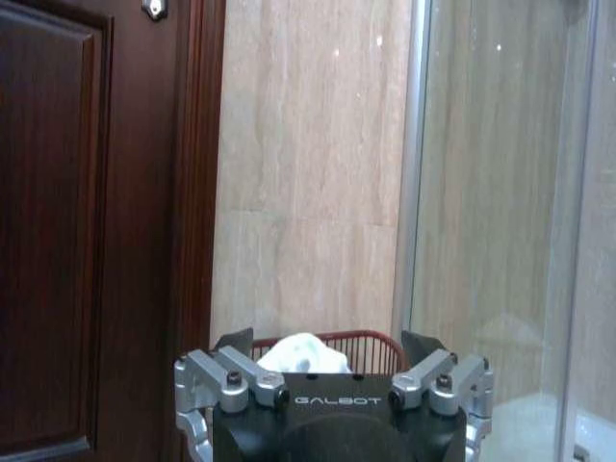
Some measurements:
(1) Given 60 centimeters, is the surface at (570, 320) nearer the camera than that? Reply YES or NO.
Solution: NO
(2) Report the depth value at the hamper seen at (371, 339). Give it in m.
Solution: Somewhere near 0.745 meters.
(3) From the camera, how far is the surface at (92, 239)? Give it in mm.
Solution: It's roughly 592 millimeters from the lens.
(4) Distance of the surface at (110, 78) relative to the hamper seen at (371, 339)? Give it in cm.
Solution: Straight line: 68.6 centimeters.
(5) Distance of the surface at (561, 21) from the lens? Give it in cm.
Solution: Maybe 104.8 centimeters.
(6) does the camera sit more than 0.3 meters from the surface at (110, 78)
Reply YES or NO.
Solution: YES
